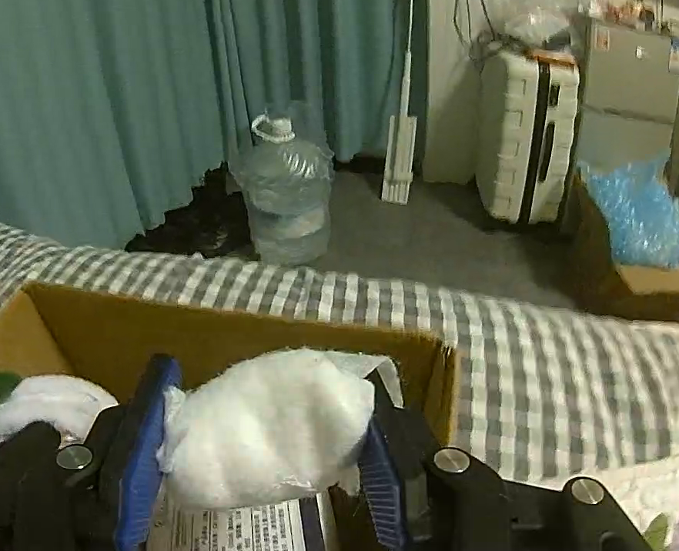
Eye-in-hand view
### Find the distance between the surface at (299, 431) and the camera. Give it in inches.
3.8 in

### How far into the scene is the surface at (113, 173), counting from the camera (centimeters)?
130.7 cm

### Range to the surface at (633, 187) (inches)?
46.3 in

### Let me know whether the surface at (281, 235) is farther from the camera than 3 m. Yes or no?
no

